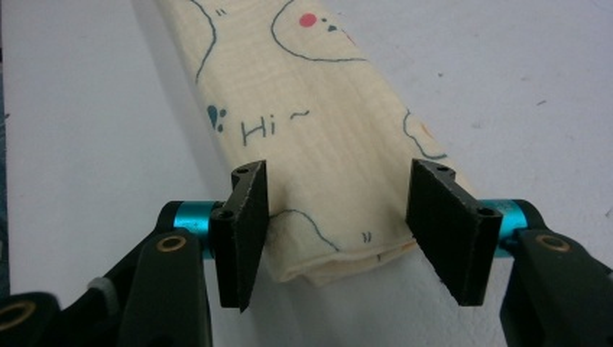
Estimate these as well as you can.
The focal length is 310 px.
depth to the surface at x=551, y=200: 114 mm
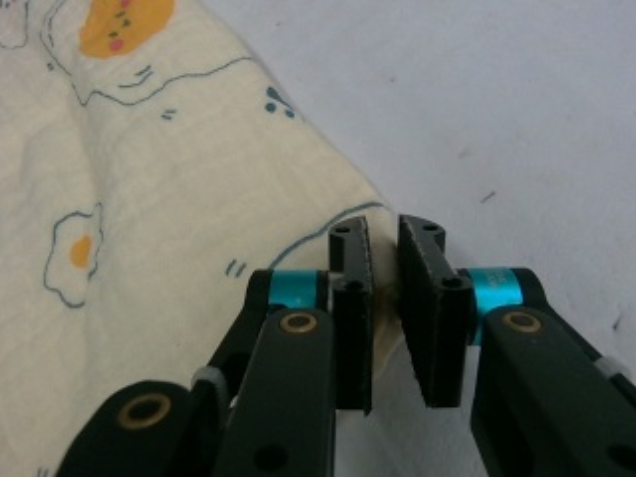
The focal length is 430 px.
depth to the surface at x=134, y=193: 117 mm
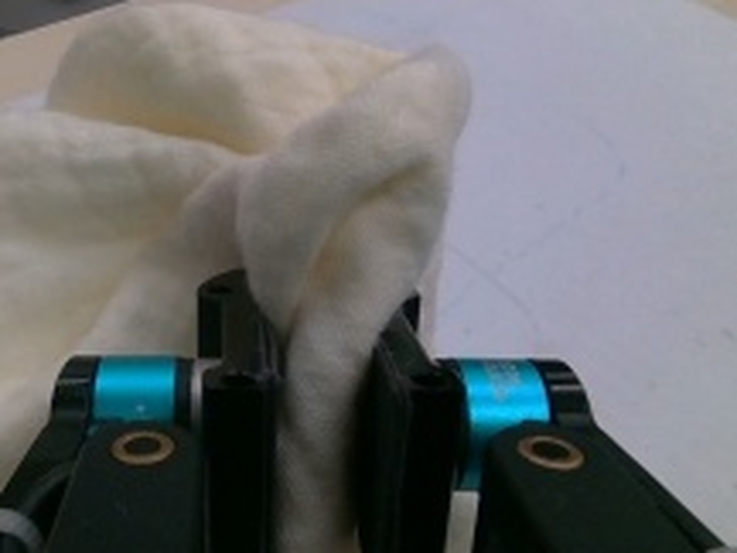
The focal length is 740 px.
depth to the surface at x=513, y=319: 298 mm
